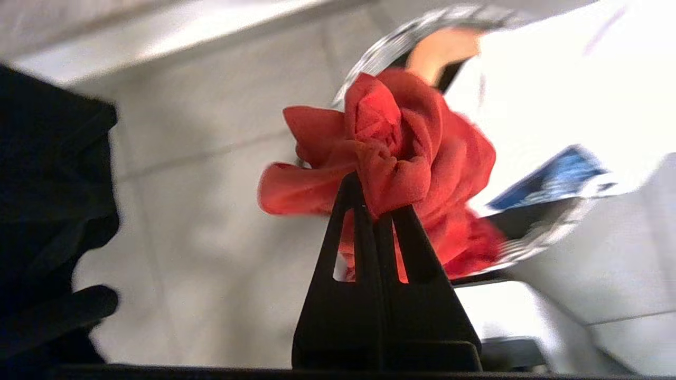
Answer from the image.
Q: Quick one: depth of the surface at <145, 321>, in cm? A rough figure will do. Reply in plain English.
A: Relative to the camera, the surface at <145, 321> sits at a depth of 89cm.
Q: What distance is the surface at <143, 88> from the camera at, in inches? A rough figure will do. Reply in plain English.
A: From the lens, the surface at <143, 88> is about 34in away.
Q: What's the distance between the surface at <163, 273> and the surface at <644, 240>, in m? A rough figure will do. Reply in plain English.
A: Measured point to point, the surface at <163, 273> and the surface at <644, 240> are 1.14m apart.
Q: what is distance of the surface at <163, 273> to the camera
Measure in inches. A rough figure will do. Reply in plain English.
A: The depth of the surface at <163, 273> is 35in.
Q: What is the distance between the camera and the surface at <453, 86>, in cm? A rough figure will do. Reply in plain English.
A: The estimated depth of the surface at <453, 86> from the camera is 46cm.
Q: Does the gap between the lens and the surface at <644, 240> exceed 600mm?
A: yes
